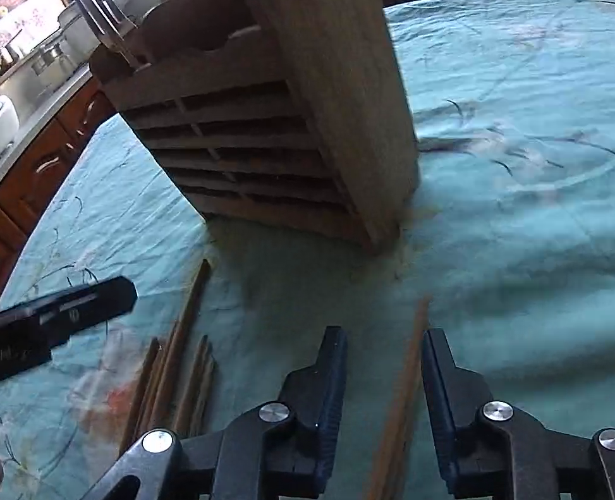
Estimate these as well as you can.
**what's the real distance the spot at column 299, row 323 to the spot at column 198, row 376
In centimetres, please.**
5.9 centimetres

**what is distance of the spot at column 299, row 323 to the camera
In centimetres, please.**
17.8 centimetres

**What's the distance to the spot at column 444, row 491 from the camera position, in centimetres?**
10.8 centimetres

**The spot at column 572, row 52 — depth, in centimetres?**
21.7 centimetres

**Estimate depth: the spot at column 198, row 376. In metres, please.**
0.182 metres

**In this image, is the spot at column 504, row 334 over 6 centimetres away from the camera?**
yep

